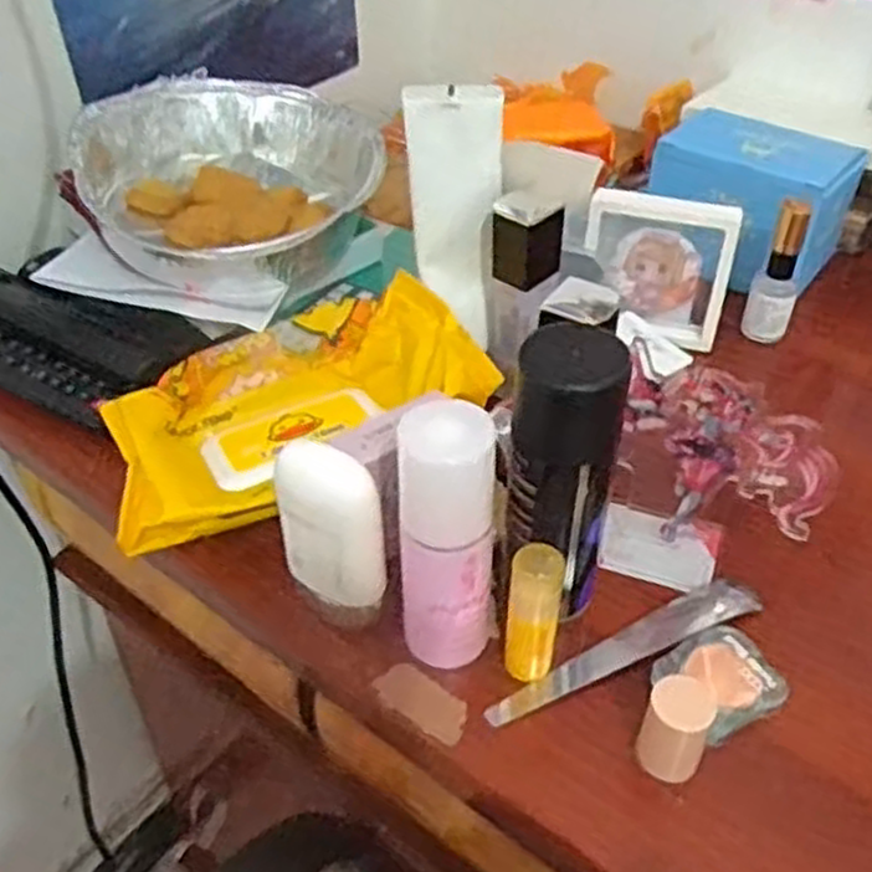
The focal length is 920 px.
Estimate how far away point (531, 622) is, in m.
0.380
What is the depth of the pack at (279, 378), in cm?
49.3
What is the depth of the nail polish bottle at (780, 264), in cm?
56.8
